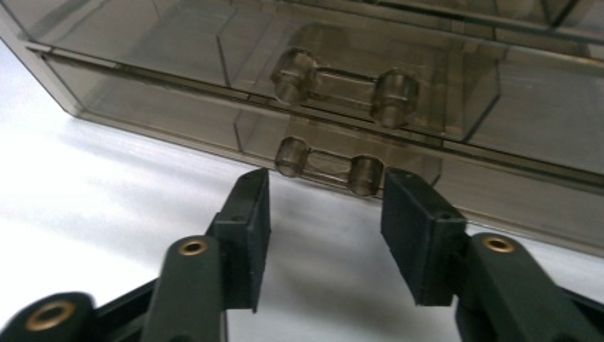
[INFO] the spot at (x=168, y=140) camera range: 0.13 m
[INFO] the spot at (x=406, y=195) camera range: 0.07 m
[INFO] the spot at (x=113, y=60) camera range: 0.10 m
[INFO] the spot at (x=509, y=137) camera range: 0.08 m
